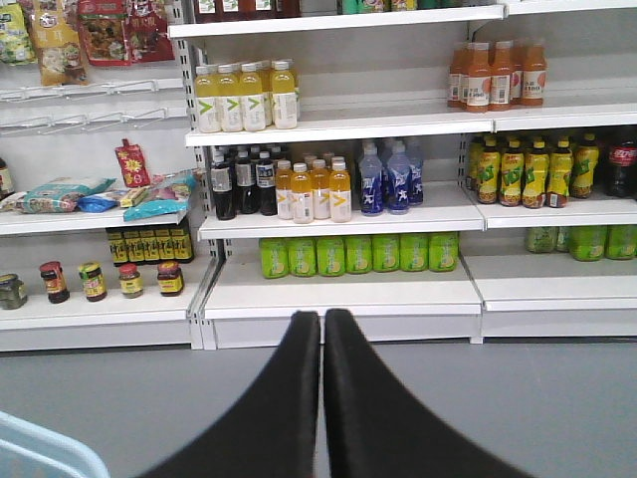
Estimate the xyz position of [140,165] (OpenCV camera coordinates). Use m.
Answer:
(-0.650, -0.212, 1.835)

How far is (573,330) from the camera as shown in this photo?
1.57 meters

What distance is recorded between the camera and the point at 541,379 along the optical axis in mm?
1454

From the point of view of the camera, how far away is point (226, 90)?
140.4cm

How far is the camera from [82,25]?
1.63 meters

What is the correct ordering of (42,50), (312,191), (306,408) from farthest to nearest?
(42,50)
(312,191)
(306,408)

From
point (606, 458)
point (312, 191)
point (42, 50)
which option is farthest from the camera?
point (42, 50)

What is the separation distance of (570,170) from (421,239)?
0.50 m

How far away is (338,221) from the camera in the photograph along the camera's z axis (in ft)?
5.08

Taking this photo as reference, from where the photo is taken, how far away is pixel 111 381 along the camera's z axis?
1480 mm

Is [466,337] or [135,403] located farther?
[466,337]

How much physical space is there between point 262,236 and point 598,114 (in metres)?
1.05

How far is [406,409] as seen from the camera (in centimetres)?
7.6

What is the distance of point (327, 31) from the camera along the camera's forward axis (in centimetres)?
161.2

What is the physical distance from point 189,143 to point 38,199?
57.9 cm

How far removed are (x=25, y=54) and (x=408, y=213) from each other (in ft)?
4.52

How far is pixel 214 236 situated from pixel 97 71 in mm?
718

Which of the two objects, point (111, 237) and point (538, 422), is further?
point (111, 237)

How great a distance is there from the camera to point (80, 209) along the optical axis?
162.3 centimetres

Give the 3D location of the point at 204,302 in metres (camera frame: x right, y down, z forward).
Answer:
(-0.381, 0.272, 1.684)

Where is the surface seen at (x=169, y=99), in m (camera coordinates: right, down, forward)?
(-0.515, -0.436, 1.740)

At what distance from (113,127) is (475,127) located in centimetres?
124.3
